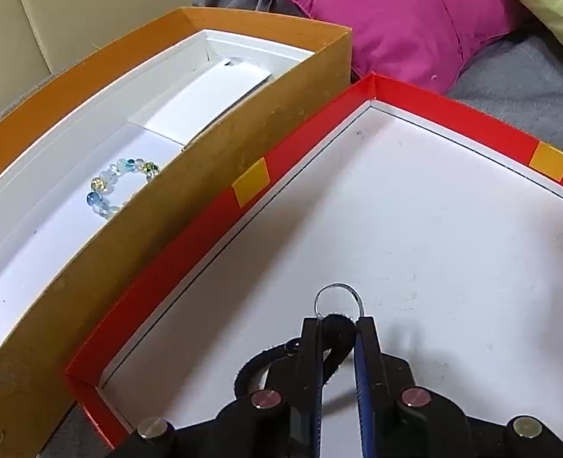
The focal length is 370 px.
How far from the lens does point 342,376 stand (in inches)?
5.64

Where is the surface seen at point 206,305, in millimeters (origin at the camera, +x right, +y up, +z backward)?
(-37, -37, -173)

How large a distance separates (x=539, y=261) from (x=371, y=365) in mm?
138

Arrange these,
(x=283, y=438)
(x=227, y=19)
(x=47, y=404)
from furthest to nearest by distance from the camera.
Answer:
(x=227, y=19) → (x=47, y=404) → (x=283, y=438)

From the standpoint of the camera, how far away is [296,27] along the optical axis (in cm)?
25.8

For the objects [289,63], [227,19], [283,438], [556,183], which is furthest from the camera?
[227,19]

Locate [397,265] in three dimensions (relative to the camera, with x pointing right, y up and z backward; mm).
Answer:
(57, -18, -173)

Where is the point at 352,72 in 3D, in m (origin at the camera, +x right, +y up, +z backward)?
(0.055, 0.128, -0.273)

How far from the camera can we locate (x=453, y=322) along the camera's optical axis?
150mm

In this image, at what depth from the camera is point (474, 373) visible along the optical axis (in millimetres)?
134

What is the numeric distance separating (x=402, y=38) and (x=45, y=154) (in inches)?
11.22

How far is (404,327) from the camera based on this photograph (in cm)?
15.3

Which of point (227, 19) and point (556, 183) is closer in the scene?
point (556, 183)

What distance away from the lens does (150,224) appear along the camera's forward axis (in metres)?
0.158

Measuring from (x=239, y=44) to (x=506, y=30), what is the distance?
296 mm

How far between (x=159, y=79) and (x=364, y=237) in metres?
0.219

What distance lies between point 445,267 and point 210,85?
0.228 metres

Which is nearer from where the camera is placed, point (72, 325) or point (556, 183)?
point (72, 325)

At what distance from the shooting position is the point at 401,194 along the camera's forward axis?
0.658 feet

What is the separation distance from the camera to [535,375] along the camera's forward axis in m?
0.127

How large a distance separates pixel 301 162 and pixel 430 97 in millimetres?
99

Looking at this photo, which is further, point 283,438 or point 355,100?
point 355,100

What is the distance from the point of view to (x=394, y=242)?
0.182m
